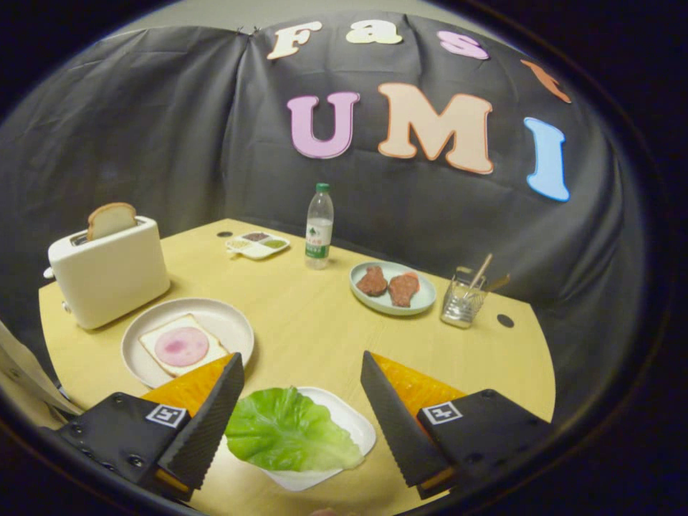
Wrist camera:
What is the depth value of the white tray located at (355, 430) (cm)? Approximately 21.0 centimetres.
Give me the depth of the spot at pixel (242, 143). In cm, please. Approximately 86.3 centimetres.
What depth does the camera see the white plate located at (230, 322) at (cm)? Approximately 33.9 centimetres.
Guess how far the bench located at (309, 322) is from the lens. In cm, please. Approximately 40.5 centimetres.
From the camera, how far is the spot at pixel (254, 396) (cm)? Approximately 22.1 centimetres.
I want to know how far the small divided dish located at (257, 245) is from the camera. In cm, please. Approximately 63.3 centimetres.
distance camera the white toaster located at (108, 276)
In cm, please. Approximately 22.9 centimetres.
